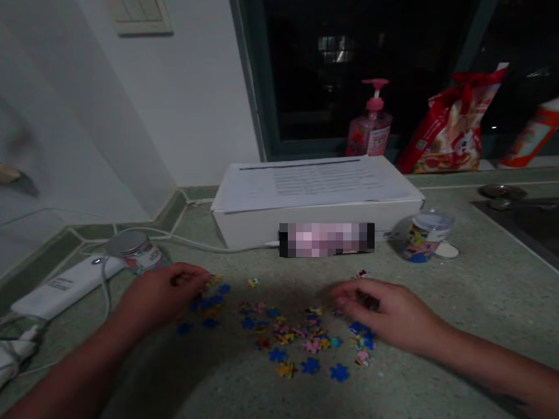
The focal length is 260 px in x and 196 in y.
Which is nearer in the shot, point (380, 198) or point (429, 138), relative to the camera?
point (380, 198)

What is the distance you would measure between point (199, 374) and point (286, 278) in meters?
0.199

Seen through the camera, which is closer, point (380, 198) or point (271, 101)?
point (380, 198)

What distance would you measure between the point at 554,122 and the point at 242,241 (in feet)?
2.417

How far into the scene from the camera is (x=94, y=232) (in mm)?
577

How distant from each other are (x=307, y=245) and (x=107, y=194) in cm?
36.5

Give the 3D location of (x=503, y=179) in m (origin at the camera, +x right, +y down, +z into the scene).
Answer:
(0.576, -0.102, 0.637)

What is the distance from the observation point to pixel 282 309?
14.00 inches

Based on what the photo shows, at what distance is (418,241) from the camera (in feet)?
1.252

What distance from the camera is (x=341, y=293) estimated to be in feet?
0.982

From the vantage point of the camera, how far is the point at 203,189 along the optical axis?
0.705 metres

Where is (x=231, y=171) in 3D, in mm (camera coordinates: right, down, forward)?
(-98, -102, 550)

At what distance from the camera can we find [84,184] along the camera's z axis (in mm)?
450

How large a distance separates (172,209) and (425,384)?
0.597 metres

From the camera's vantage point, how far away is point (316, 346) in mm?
301

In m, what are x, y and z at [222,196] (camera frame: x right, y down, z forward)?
(-0.098, -0.027, 0.454)

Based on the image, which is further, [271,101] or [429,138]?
[271,101]

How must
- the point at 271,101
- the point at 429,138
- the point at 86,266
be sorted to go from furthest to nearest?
1. the point at 271,101
2. the point at 429,138
3. the point at 86,266

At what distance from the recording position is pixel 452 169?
1.929ft

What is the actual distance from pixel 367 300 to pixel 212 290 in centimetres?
24.0

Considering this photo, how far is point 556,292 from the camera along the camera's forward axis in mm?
339

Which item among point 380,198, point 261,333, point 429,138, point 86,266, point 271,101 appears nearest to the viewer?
point 261,333

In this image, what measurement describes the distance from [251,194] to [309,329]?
0.954 feet
